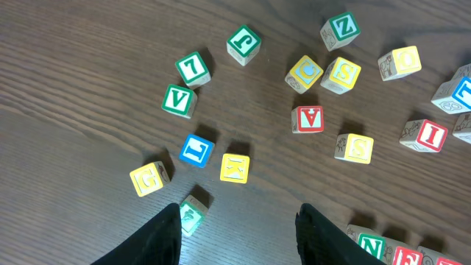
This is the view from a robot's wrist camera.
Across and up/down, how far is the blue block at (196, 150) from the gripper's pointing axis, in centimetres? 4.5 centimetres to the left, then 6.3 centimetres down.
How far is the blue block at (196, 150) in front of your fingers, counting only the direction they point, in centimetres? 16.0 centimetres.
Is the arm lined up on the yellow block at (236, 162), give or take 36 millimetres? No.
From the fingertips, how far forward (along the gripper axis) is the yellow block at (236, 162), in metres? 0.154 metres.
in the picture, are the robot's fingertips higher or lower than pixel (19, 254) Higher.
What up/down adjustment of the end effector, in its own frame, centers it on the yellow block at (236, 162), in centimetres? 7.4 centimetres down.
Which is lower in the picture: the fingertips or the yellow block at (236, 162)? The fingertips.
